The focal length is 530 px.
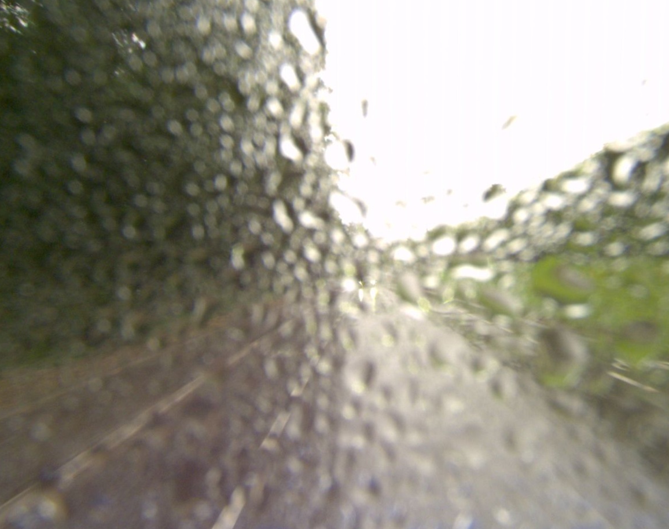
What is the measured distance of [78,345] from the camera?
32.9ft

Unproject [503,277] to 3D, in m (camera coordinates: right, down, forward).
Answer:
(8.07, 0.60, 24.41)

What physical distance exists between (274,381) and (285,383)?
0.25 m

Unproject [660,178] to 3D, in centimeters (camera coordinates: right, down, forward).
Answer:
(856, -222, 1335)

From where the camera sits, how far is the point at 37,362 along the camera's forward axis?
26.7 ft

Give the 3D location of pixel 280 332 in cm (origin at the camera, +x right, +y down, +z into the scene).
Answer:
(-140, 182, 1418)

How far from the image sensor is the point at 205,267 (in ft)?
53.5

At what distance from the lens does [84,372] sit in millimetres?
8721

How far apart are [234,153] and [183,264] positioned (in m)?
2.91

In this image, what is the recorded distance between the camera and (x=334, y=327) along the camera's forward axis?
1551 cm

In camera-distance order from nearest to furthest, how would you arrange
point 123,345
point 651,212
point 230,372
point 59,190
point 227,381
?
point 59,190 < point 227,381 < point 230,372 < point 123,345 < point 651,212

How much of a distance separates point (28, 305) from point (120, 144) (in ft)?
11.5

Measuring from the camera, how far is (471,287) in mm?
27690

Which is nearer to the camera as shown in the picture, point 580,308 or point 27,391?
point 27,391

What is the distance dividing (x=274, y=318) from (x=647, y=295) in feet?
36.9

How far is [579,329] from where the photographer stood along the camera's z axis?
36.9ft

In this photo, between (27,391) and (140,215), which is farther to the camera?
(140,215)

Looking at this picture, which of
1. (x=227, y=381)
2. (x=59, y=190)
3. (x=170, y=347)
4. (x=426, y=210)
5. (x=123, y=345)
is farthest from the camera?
(x=426, y=210)

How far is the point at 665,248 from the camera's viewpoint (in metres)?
13.6

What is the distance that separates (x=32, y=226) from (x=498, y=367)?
7167 millimetres

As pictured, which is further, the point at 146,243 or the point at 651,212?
the point at 651,212

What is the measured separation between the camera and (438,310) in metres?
19.7

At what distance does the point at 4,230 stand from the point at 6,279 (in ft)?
5.83
